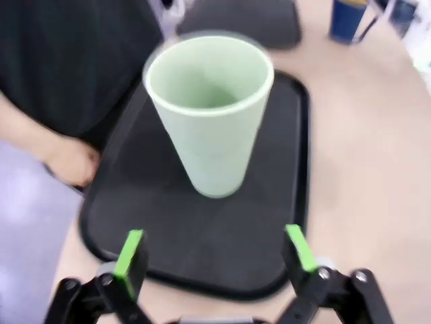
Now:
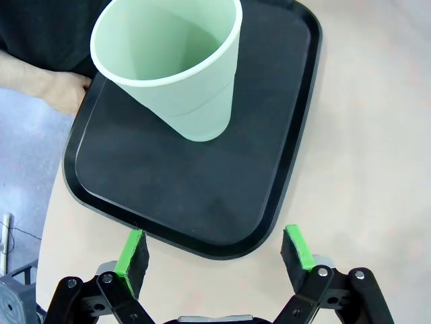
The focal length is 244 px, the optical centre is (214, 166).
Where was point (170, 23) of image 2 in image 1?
[200, 81]
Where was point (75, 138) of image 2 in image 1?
[89, 197]
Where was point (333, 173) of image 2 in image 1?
[339, 210]
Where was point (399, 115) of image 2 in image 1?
[384, 153]
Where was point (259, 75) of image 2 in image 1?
[263, 135]
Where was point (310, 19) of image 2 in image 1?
[298, 84]
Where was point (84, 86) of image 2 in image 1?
[91, 156]
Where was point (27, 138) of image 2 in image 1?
[13, 213]
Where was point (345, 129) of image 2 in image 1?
[342, 172]
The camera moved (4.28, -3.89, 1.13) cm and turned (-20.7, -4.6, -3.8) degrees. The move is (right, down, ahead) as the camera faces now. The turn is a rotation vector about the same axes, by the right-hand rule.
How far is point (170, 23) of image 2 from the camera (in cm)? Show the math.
Same point in image 1: (200, 81)
Lens distortion: too large to triangulate
Depth by eye ~ 15.7 cm
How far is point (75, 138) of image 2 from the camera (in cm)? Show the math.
Same point in image 1: (89, 197)
Lens distortion: too large to triangulate
Depth by eye ~ 27.5 cm
